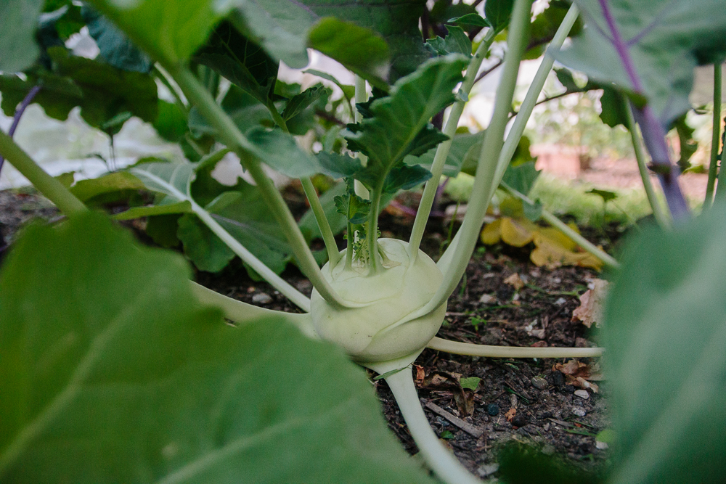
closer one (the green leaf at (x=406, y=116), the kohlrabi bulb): The green leaf.
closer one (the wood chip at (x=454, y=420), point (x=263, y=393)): Point (x=263, y=393).
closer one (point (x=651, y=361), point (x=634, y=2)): Point (x=651, y=361).
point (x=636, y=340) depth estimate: 15.7 cm.
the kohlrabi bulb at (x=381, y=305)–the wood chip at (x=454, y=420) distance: 7.9 cm.
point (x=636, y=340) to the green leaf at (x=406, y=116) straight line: 12.6 cm.
